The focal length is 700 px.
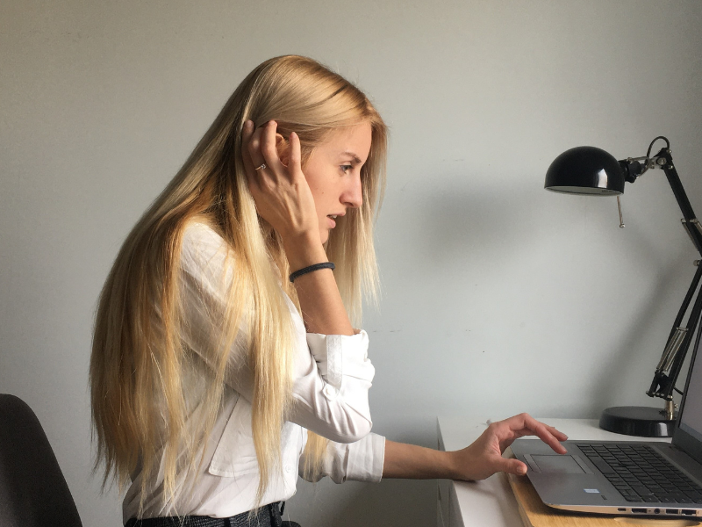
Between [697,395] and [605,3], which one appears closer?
[697,395]

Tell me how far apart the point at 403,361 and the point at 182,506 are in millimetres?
834

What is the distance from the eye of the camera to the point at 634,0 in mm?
1583

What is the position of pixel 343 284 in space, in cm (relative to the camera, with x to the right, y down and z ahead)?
(-1, 4, 128)

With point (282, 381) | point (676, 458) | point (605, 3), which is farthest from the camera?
point (605, 3)

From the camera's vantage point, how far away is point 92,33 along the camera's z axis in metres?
1.64

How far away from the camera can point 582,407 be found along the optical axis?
164 centimetres

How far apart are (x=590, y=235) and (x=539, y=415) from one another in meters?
0.43

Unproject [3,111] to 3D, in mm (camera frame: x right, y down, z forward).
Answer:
(-845, -370, 1648)

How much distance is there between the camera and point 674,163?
1.60 m

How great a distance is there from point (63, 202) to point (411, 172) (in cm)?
84

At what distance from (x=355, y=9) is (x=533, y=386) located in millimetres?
966

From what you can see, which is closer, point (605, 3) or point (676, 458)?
point (676, 458)

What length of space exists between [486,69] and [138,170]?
85 cm

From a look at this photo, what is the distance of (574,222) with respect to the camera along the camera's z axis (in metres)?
1.62

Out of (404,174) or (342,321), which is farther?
(404,174)

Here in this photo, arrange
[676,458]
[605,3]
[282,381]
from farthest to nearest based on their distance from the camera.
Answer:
[605,3], [676,458], [282,381]

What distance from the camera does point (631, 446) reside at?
121 cm

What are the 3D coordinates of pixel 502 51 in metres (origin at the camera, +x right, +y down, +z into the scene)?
(0.34, -0.48, 1.61)

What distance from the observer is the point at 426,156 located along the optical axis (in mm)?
1624

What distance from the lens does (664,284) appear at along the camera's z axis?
1.61m

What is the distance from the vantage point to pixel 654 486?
970 millimetres

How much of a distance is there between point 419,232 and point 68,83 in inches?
36.0
